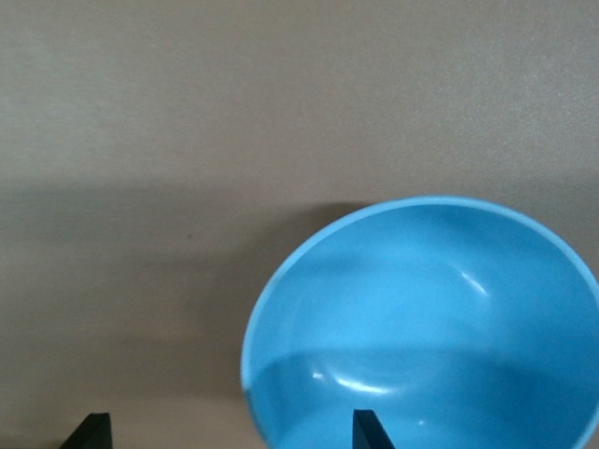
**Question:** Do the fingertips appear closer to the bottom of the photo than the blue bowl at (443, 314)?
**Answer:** yes

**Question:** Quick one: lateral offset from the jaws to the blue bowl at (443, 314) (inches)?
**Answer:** right by 4.0 inches

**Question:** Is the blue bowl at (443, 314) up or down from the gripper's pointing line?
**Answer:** up

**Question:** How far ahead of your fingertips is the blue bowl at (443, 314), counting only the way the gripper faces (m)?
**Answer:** approximately 0.046 meters

